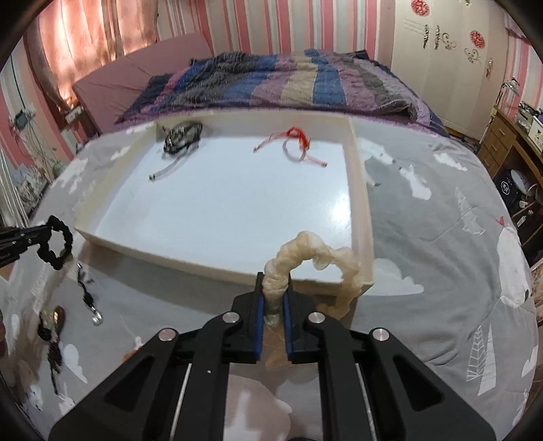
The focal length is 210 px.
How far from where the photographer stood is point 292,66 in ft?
4.022

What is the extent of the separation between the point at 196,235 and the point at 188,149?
159mm

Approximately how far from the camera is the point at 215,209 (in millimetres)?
215

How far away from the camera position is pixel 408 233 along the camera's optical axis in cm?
18.1

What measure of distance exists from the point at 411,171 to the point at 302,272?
20.8 centimetres

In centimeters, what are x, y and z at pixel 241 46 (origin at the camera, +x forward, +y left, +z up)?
(198.8, 39.2, 229.1)

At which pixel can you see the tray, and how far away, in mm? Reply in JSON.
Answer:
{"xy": [361, 217], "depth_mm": 174}

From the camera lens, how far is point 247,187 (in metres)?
0.230

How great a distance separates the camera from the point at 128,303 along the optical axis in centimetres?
15.7

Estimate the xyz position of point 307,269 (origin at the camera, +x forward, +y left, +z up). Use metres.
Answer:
(0.164, -0.028, -0.038)

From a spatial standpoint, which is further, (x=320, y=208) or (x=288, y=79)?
(x=288, y=79)

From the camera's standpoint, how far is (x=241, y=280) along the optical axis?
0.155m

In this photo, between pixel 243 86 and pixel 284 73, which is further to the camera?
pixel 284 73

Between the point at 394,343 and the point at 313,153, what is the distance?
24.4cm

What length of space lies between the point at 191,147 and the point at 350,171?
0.754 feet

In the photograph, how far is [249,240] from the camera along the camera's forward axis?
192 mm

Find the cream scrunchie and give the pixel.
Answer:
(315,261)

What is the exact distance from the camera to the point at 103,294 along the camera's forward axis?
162 mm

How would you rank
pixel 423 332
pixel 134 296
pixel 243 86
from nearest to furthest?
pixel 423 332
pixel 134 296
pixel 243 86
